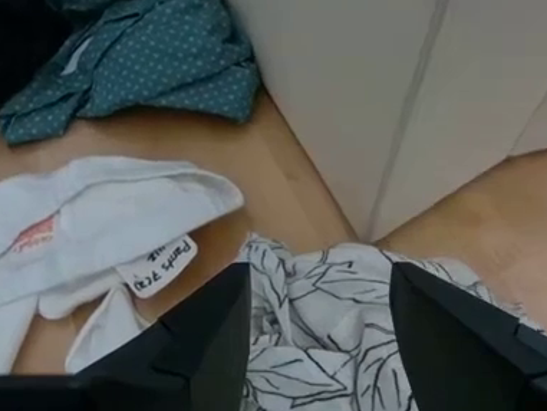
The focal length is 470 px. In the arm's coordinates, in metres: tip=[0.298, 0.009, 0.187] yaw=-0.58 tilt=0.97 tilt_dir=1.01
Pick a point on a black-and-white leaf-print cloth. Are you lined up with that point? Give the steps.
Black-and-white leaf-print cloth: at (328, 407)
Going straight down, the gripper lands at: (305, 410)
Error right in the picture ≈ 0.010 m
Error up in the picture ≈ 0.001 m
Picture right, in the arm's axes = (cos(yaw), sin(yaw)) = (cos(-0.58), sin(-0.58)) = (0.836, -0.548)
Picture up, in the arm's axes = (-sin(yaw), cos(yaw)) = (0.548, 0.836)
Move = error right × picture right + error up × picture up = 0.010 × (0.836, -0.548) + 0.001 × (0.548, 0.836) = (0.009, -0.005) m
Goal = tip + move = (0.298, 0.009) + (0.009, -0.005) = (0.307, 0.004) m
Distance to move = √(0.009² + (-0.005)²) = 0.010 m
Lined up (within 0.02 m)? 0.010 < 0.02, so yes
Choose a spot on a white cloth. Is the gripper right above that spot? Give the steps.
White cloth: at (32, 237)
Going straight down, the gripper lands at: (305, 410)
Error right in the picture ≈ -0.182 m
Error up in the picture ≈ 0.113 m
Picture right, in the arm's axes = (cos(yaw), sin(yaw)) = (cos(-0.58), sin(-0.58)) = (0.836, -0.548)
Picture up, in the arm's axes = (-sin(yaw), cos(yaw)) = (0.548, 0.836)
Move = error right × picture right + error up × picture up = -0.182 × (0.836, -0.548) + 0.113 × (0.548, 0.836) = (-0.090, 0.194) m
Goal = tip + move = (0.298, 0.009) + (-0.090, 0.194) = (0.208, 0.203) m
Distance to move = √((-0.090)² + 0.194²) = 0.214 m
Lined up (within 0.02 m)? 0.214 ≥ 0.02, so no
